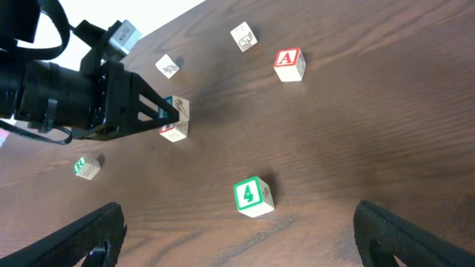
The width across the block at column 254, row 203 works out to 3.7 cm.
